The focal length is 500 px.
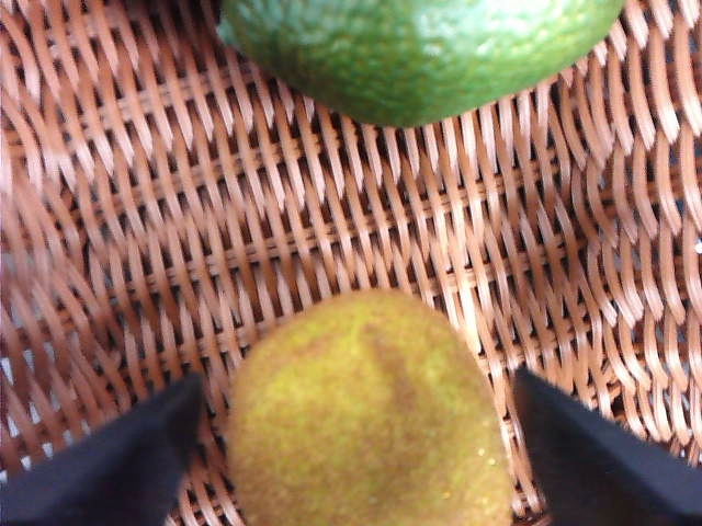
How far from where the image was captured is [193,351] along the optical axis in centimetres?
13.5

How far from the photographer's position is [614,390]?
0.143 meters

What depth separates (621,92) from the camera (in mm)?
118

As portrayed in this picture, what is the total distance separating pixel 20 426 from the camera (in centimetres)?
11.2

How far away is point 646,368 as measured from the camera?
0.436 feet

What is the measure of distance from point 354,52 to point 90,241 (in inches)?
3.38

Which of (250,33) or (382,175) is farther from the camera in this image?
(382,175)

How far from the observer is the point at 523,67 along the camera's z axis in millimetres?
93

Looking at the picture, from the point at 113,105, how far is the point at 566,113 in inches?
4.62

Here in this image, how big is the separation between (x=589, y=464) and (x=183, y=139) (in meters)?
0.117

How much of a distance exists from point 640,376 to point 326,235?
0.304 feet

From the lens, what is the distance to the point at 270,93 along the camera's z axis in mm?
131

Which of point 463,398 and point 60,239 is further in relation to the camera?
point 60,239

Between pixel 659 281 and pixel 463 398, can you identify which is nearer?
pixel 463 398

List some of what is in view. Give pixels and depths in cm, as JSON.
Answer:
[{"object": "golden fruit", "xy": [369, 418], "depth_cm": 9.1}, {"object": "green fruit", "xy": [422, 49], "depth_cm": 8.8}]

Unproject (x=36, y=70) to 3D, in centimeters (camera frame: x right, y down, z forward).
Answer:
(-8.0, -4.8, 12.3)

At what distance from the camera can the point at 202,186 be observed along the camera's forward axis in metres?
0.133

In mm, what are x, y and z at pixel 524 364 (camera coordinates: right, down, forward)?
(47, 29, 143)
